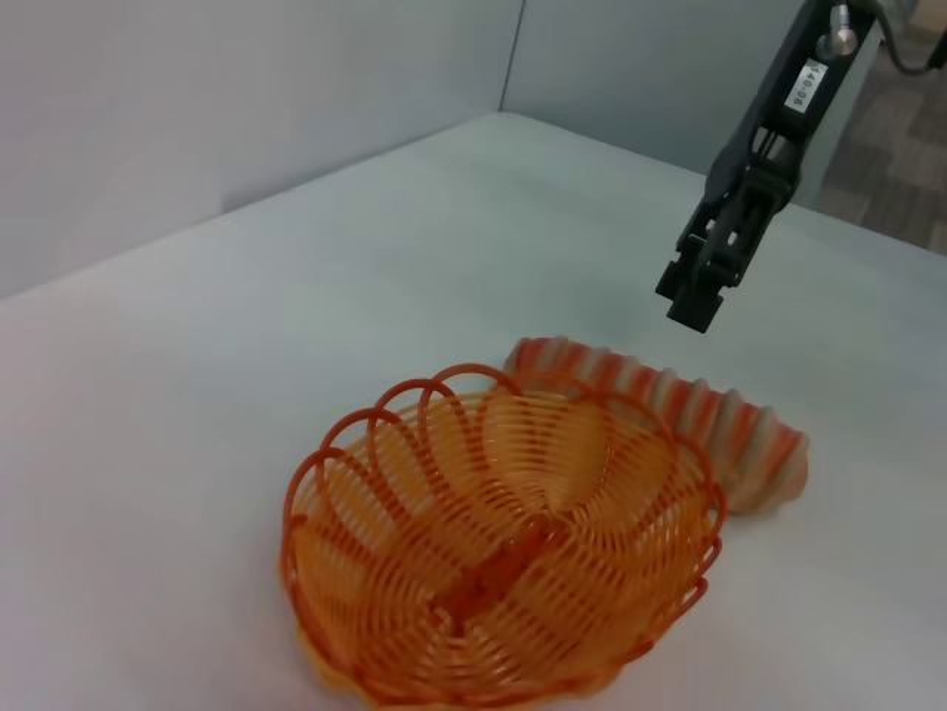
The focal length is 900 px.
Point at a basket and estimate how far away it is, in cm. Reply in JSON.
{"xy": [508, 539], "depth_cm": 32.5}
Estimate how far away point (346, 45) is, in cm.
57.4
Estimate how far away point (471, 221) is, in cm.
60.3
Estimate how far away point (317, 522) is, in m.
0.289
